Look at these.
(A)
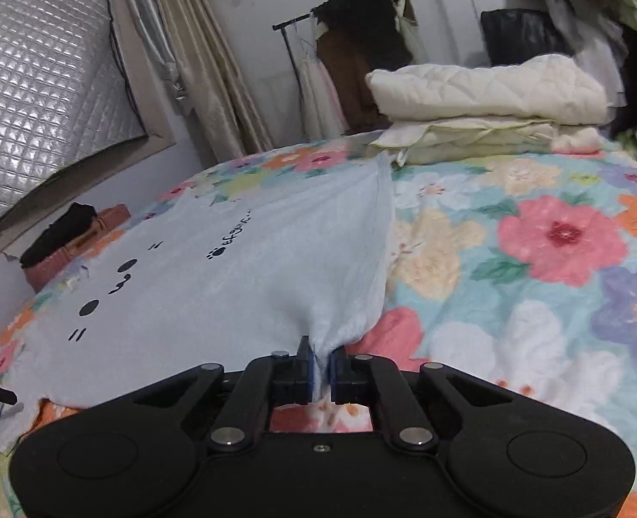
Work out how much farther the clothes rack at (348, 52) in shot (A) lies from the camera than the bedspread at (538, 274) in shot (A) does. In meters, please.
0.803
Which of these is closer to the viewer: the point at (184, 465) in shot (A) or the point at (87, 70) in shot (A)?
point at (184, 465) in shot (A)
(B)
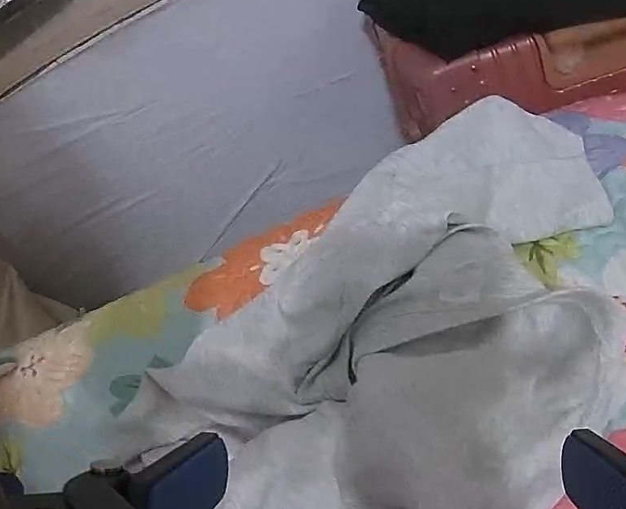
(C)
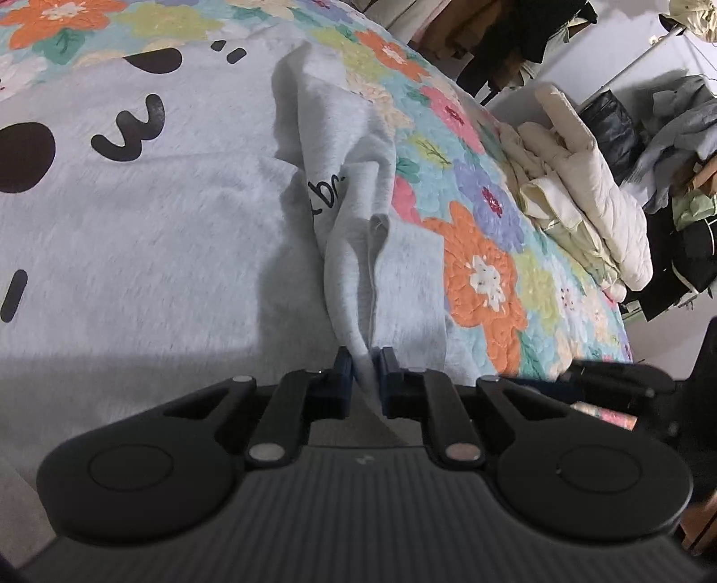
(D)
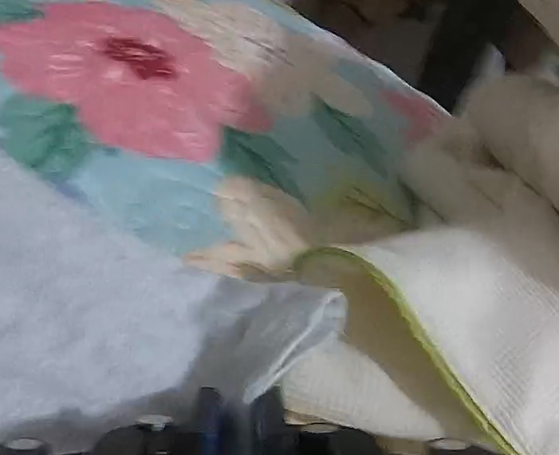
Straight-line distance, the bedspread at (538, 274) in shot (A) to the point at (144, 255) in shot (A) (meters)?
0.609
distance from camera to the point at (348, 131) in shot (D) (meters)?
0.372
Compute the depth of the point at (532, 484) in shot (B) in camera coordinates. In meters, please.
0.278
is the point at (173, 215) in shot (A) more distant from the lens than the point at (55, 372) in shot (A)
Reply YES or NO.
YES.
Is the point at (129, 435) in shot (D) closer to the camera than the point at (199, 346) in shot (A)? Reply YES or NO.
YES.
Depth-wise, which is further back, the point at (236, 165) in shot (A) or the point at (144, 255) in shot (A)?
point at (236, 165) in shot (A)
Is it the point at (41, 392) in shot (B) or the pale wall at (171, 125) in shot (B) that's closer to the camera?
point at (41, 392) in shot (B)
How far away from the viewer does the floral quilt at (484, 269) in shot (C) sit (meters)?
0.347
